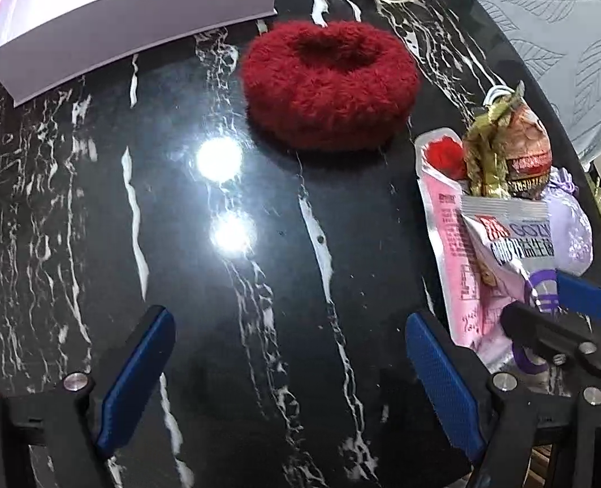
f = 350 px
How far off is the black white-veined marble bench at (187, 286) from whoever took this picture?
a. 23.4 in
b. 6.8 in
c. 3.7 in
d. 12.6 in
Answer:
b.
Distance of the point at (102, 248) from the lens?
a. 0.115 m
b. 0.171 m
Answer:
b.
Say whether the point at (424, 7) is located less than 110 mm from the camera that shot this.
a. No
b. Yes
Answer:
a.
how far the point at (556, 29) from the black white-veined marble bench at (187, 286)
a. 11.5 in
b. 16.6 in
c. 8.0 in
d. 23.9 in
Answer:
d.
